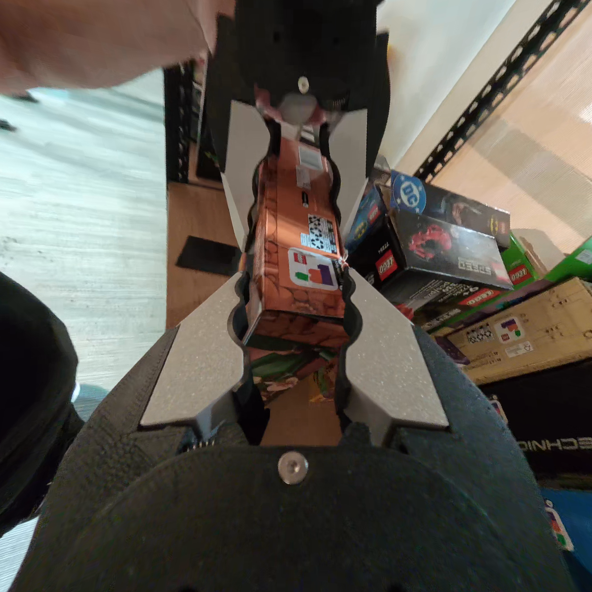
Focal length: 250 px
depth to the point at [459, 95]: 59 cm
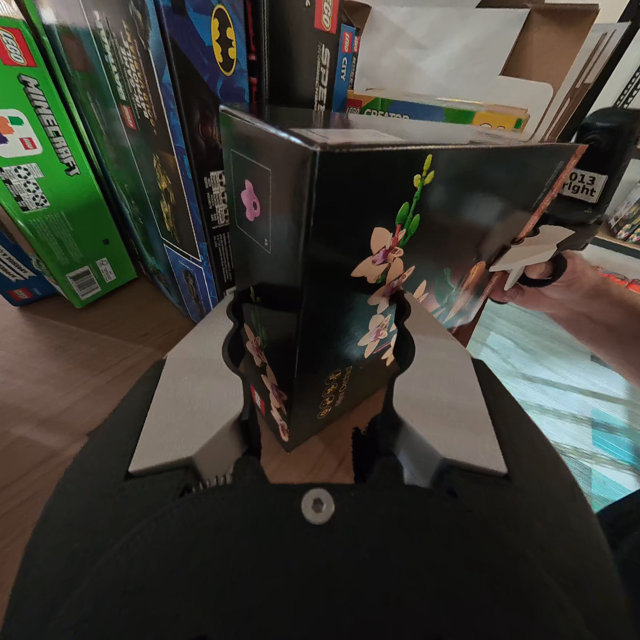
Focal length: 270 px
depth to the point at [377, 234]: 11 cm
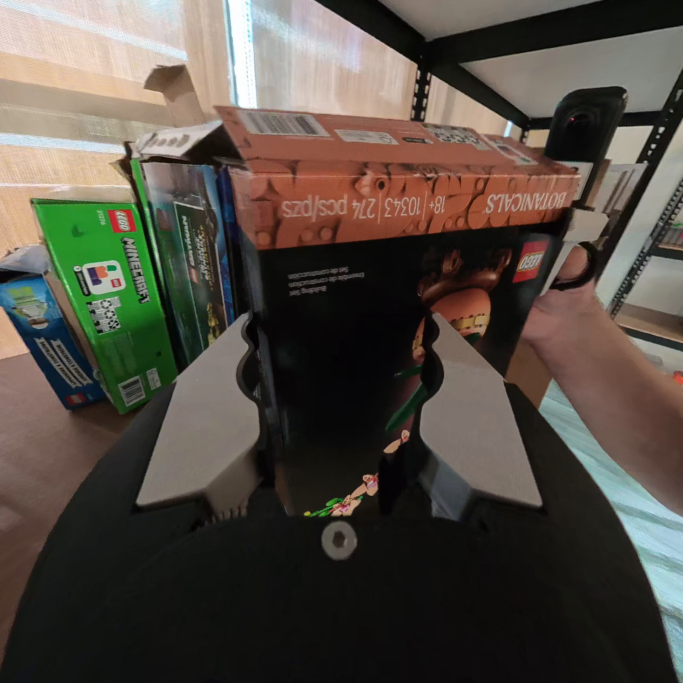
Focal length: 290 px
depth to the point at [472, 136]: 15 cm
